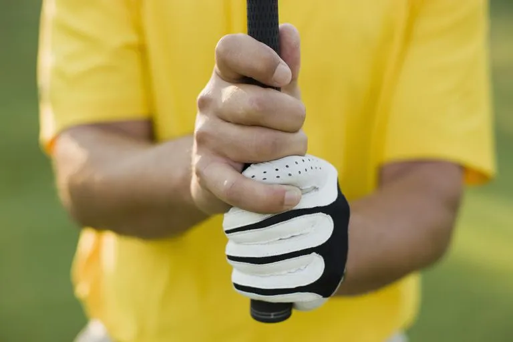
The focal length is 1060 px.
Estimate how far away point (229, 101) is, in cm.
62.4
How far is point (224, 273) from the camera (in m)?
0.822
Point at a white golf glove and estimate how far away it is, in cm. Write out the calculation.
Pixel: (291, 237)
Opposite edges: (274, 301), (314, 157)
Size in the image = √((314 - 274)² + (301 - 157)²) = 149 px
Physical size ≈ 9.3 cm
Depth = focal length · physical size / size in the image = 1060 · 9.3 / 149 = 66.2 cm
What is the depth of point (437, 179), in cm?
82.2
